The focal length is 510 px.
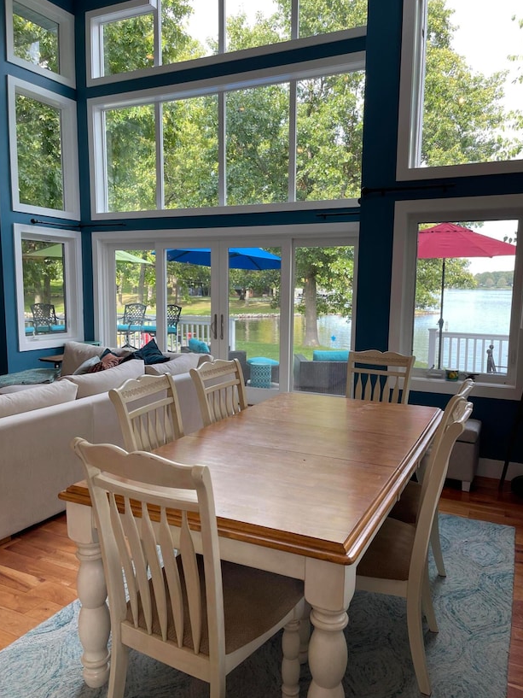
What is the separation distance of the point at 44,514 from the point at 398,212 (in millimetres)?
3424

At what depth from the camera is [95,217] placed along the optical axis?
6.78 meters

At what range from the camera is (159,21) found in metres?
6.17

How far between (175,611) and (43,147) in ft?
21.5

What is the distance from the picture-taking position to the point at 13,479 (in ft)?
9.19

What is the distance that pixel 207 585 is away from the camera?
1.29 m

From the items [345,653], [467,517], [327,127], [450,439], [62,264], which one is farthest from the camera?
[62,264]

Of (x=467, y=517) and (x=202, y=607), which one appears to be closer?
(x=202, y=607)

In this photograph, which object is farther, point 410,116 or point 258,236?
point 258,236

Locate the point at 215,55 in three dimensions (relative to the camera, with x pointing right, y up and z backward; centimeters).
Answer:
(-53, 339, -582)

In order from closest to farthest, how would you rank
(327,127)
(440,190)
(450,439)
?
(450,439) < (440,190) < (327,127)

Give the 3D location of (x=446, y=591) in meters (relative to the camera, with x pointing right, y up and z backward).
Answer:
(0.92, -1.20, -2.50)

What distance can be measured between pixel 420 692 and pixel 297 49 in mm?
5625

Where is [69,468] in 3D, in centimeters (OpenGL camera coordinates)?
(-120, -74, -317)

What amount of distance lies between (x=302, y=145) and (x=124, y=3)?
299 cm

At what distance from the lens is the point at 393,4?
4.07m

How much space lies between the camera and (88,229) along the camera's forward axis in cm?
687

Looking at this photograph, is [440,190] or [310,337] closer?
[440,190]

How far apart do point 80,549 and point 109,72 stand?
661 cm

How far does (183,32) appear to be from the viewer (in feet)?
20.0

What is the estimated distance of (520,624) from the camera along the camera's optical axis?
7.41 ft

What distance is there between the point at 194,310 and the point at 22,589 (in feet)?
14.0

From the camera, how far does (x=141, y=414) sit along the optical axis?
2221 mm
